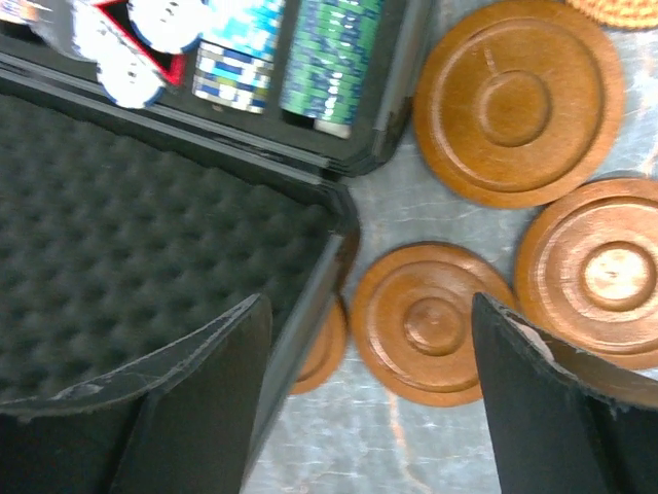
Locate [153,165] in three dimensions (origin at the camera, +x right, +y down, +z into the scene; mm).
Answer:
(-103, -49, 276)

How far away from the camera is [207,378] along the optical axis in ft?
0.304

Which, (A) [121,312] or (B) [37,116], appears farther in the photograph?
(B) [37,116]

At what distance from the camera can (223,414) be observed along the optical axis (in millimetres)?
102

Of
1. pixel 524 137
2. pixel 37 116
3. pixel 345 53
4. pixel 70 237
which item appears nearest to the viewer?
pixel 345 53

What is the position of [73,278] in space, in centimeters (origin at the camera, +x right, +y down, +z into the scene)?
(-13.9, 1.7, 25.7)

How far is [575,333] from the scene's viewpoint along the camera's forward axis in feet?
0.791

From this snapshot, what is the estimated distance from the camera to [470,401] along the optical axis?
0.276 metres

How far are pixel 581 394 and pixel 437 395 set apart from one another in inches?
9.17

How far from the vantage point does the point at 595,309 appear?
0.237 metres

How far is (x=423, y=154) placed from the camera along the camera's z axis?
255mm

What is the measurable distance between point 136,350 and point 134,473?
0.596 ft

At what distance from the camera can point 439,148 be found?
25.1cm

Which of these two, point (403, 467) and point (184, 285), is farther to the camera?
point (403, 467)

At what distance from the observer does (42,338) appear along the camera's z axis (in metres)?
0.244

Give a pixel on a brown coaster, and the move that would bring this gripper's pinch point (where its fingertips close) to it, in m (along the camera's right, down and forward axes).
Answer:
[433, 322], offset (0.053, 0.029, 0.131)

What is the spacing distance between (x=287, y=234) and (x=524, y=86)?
0.152 meters

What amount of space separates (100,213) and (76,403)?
0.229 meters
